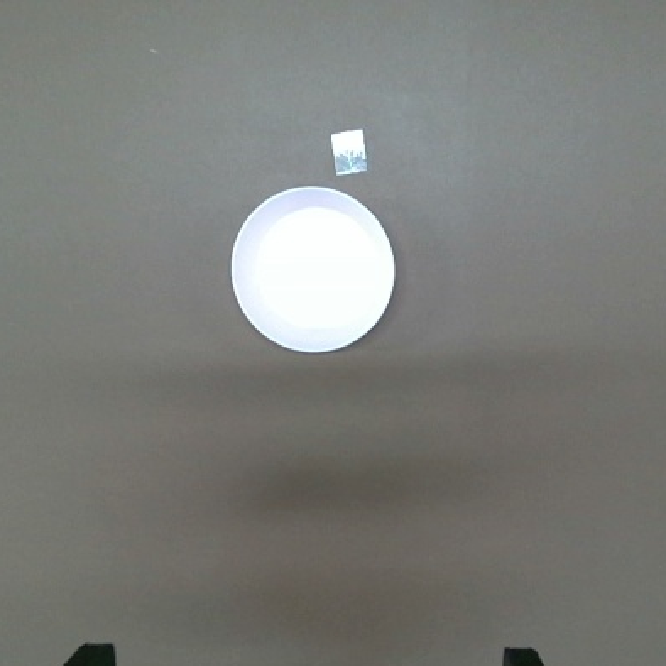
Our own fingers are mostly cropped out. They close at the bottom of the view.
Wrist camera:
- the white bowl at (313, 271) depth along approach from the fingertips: 36.6 cm
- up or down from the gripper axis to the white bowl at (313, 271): up
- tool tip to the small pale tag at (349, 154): 41.9 cm
